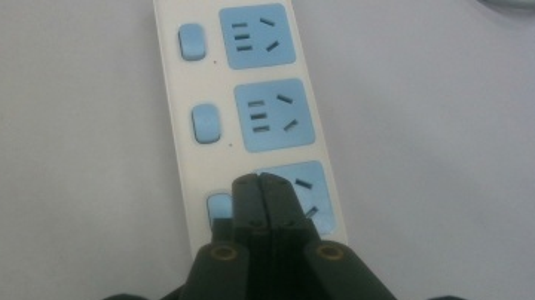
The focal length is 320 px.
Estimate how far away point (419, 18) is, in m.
0.204
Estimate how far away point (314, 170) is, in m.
0.148
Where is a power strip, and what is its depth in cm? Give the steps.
Pixel: (242, 112)
Endpoints: (174, 133), (316, 111)
Apparent size = √((316 - 174)² + (133 - 111)²) = 144 px
Physical size ≈ 6.8 cm
Depth = focal length · physical size / apparent size = 320 · 6.8 / 144 = 15.1 cm
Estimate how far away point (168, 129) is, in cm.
17.5
